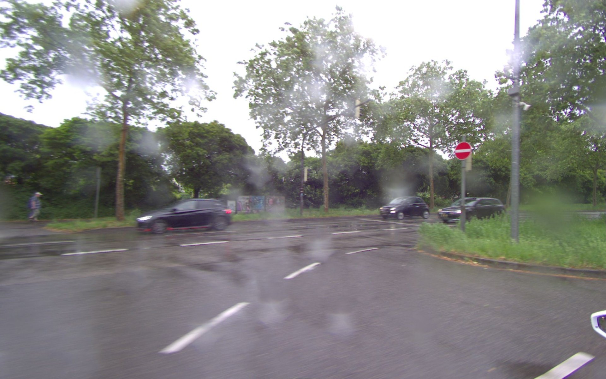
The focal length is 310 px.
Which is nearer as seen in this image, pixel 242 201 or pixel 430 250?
pixel 430 250

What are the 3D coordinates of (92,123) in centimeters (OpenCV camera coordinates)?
(-1316, -408, 1919)

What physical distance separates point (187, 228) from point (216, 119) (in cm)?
1230

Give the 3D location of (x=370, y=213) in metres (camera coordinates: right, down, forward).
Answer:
(4.66, 1.53, 22.20)

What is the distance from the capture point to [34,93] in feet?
47.7

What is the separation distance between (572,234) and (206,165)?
21748 millimetres

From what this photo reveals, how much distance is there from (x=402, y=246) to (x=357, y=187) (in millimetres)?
24838

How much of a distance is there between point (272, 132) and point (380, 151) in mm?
11190

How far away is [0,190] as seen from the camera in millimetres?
17993

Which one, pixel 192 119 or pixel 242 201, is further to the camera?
pixel 242 201

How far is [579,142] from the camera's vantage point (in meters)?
35.3

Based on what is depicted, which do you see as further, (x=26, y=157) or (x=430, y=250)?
(x=26, y=157)

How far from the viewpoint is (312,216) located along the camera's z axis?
1996 cm

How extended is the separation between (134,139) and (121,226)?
7780 mm

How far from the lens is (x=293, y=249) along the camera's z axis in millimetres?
28734

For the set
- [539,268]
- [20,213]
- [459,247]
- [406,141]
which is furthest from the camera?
[406,141]

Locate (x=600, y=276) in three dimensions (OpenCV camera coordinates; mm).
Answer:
(6929, 1908, 7293)

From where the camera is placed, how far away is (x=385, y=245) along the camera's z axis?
964cm

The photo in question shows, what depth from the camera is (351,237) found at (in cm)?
1109

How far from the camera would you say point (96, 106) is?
15.9 metres

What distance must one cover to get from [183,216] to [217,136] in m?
10.2

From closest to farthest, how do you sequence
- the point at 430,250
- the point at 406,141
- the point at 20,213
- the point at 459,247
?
the point at 459,247
the point at 430,250
the point at 20,213
the point at 406,141

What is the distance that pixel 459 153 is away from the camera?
10709 mm
